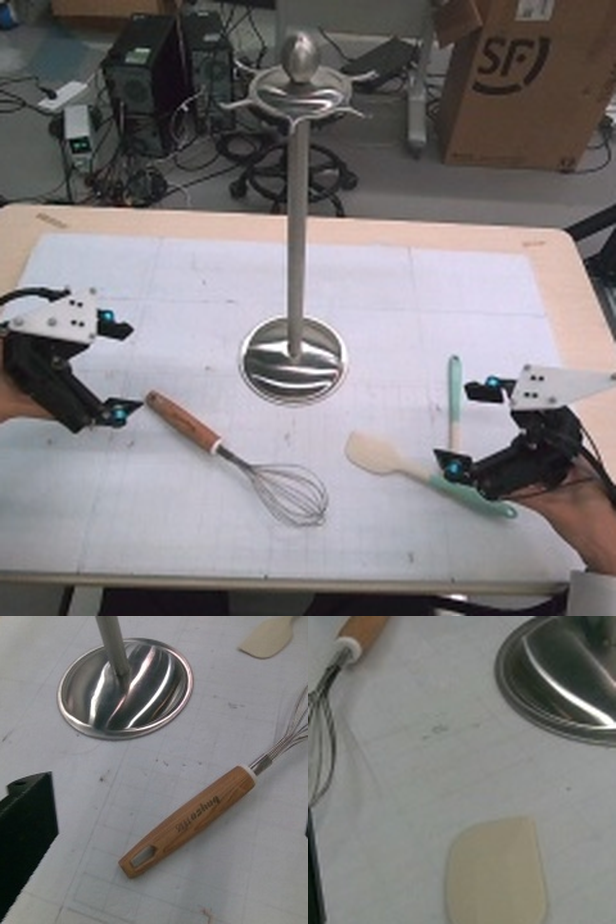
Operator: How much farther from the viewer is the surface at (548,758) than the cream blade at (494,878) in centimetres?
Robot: 4.8 cm.
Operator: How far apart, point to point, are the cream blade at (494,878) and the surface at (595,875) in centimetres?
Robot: 4.3 cm.
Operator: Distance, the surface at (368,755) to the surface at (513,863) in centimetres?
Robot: 10.8 cm.
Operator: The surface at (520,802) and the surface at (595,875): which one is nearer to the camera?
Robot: The surface at (595,875).
